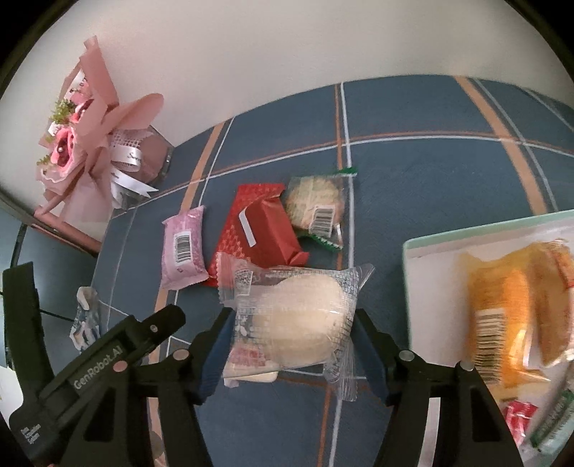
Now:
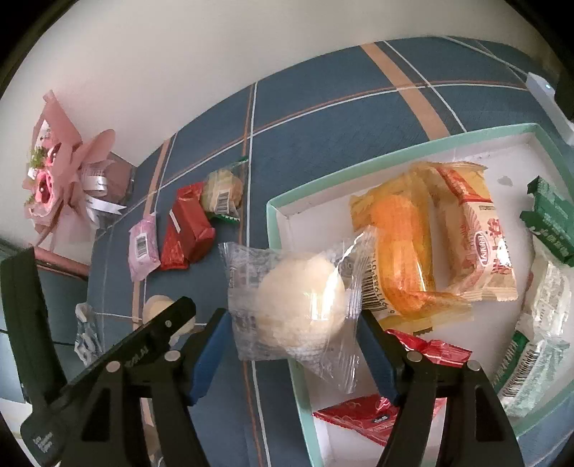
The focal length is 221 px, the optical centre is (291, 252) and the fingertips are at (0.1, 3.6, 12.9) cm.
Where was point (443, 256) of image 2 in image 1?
[536, 332]
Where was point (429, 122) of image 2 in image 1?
[529, 185]
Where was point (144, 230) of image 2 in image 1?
[187, 228]
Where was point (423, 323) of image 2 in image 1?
[514, 388]
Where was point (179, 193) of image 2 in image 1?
[242, 190]
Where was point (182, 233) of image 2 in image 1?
[259, 249]
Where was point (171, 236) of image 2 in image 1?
[234, 246]
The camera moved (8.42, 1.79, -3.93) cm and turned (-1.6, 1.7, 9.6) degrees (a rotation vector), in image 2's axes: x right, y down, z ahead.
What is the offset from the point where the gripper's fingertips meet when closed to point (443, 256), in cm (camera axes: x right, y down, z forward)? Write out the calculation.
Same point in image 1: (536, 332)
Lens distortion: too large to triangulate
Depth by eye ≈ 12.6 cm
Right of the camera ≈ 10.5 cm
Down from the camera ≈ 0.2 cm
From the fingertips = (right, down, depth) - fingertips = (10.5, 0.2, 12.6) - (0.1, 3.6, 12.9) = (10.4, -3.4, -0.3) cm
Is that point where the fingertips would close? no
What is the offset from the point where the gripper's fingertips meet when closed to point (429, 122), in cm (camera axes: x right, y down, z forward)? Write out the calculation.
Same point in image 1: (529, 185)
Lens distortion: too large to triangulate
Depth by eye ≈ 15.6 cm
Right of the camera ≈ 13.7 cm
Down from the camera ≈ -12.8 cm
From the fingertips = (right, down, depth) - fingertips = (13.7, -12.8, 15.6) - (0.1, 3.6, 12.9) = (13.6, -16.4, 2.7) cm
Is that point where the fingertips would close? no
